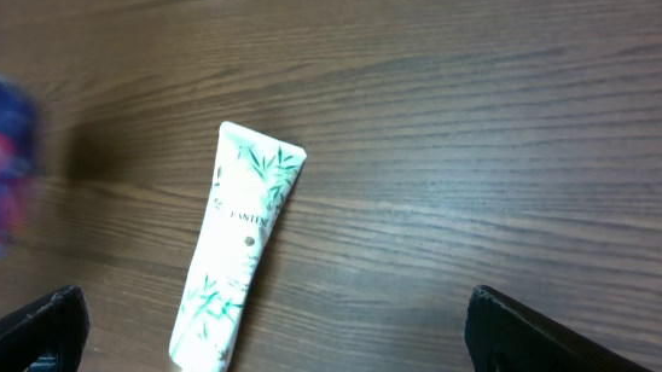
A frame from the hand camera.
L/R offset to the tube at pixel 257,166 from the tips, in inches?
left: 0.6
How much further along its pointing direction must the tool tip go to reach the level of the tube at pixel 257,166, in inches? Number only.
8.0
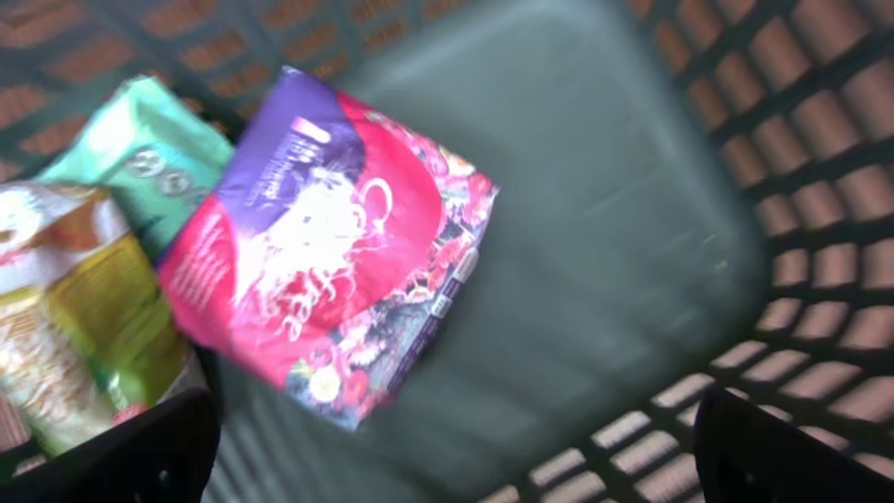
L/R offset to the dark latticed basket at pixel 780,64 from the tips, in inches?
right: 5.6
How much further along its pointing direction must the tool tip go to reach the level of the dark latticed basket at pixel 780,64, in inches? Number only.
5.5
